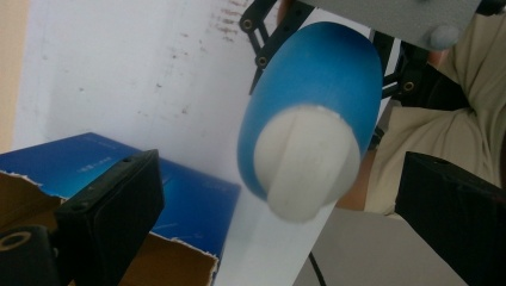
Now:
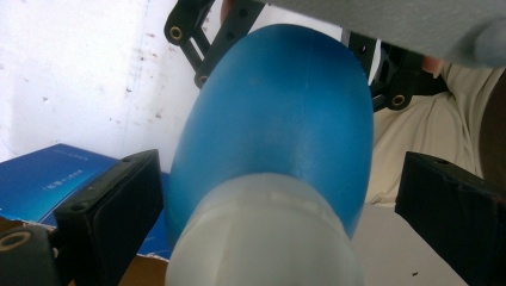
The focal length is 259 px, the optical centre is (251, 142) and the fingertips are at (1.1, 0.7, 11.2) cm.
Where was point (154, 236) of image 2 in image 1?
[176, 222]
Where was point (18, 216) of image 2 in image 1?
[56, 192]
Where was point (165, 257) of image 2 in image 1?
[188, 243]
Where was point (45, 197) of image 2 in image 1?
[78, 178]
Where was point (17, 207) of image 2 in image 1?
[54, 185]
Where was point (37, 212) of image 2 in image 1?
[71, 191]
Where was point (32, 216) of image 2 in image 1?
[68, 193]
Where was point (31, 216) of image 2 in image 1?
[67, 193]
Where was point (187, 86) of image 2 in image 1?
[214, 85]
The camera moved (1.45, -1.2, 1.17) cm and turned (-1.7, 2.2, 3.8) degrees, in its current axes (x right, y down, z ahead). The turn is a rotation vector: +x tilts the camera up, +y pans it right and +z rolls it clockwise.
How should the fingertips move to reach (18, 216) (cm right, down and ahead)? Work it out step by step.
Same point in image 1: (56, 192)
Lens distortion: small
Corrected for the turn = (56, 192) rotated by (1.7, -2.2, -3.8) degrees = (45, 199)
Disparity in x = 45 - 18 = 27 px
Pixels from centre = 45 - 251 = -206 px
Depth = (focal length · move right - pixels from centre · move ahead) / disparity = (259 · 1.45 - (-206) · 1.17) / 27 = (375.55 - (-241.02)) / 27 = 616.57 / 27 = 22.8 cm
Right of the camera ≈ -20.8 cm
Down from the camera ≈ 6.6 cm
Offset = (right, down, depth) - fingertips = (-20.8, 6.6, 22.8) - (1.1, 0.7, 11.2) = (-21.9, 5.9, 11.6) cm
Is that point where the fingertips would close? no
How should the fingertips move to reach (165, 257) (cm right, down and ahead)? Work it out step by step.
Same point in image 1: (188, 243)
Lens distortion: small
Corrected for the turn = (188, 243) rotated by (1.7, -2.2, -3.8) degrees = (185, 239)
Disparity in x = 185 - 165 = 20 px
Pixels from centre = 185 - 251 = -66 px
Depth = (focal length · move right - pixels from centre · move ahead) / disparity = (259 · 1.45 - (-66) · 1.17) / 20 = (375.55 - (-77.22)) / 20 = 452.77 / 20 = 22.6 cm
Right of the camera = (x - centre x) · depth / focal length = (165 - 251) · 22.6 / 259 = -7.5 cm
Down from the camera = (y - centre y) · depth / focal length = (257 - 142) · 22.6 / 259 = 10.0 cm
Offset = (right, down, depth) - fingertips = (-7.5, 10.0, 22.6) - (1.1, 0.7, 11.2) = (-8.6, 9.3, 11.4) cm
Is that point where the fingertips would close? no
